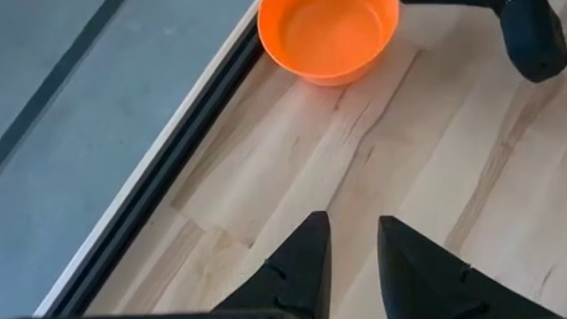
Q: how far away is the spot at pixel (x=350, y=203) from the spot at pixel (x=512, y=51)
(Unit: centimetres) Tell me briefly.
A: They're about 16.7cm apart.
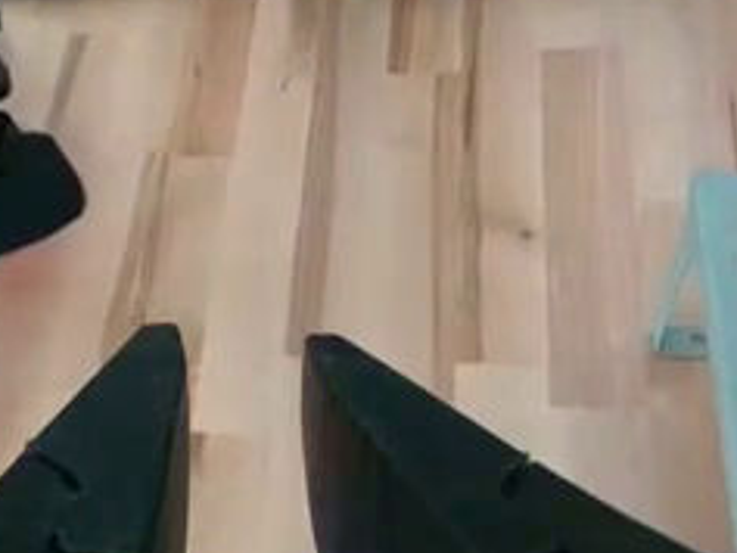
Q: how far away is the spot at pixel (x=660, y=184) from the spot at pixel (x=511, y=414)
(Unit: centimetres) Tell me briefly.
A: They're about 14.9cm apart.
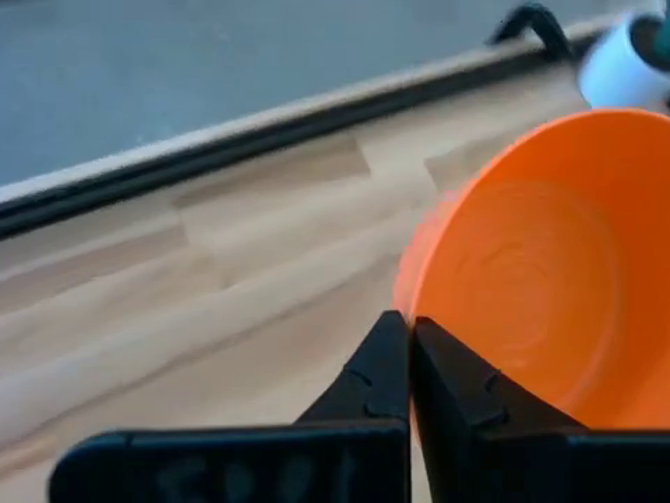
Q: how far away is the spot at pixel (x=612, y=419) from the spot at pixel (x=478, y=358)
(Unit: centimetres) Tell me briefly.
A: They're about 10.3cm apart.
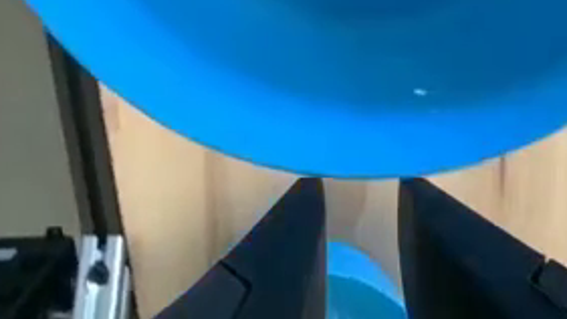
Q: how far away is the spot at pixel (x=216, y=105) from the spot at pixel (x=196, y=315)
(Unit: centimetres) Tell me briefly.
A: They're about 5.5cm apart.
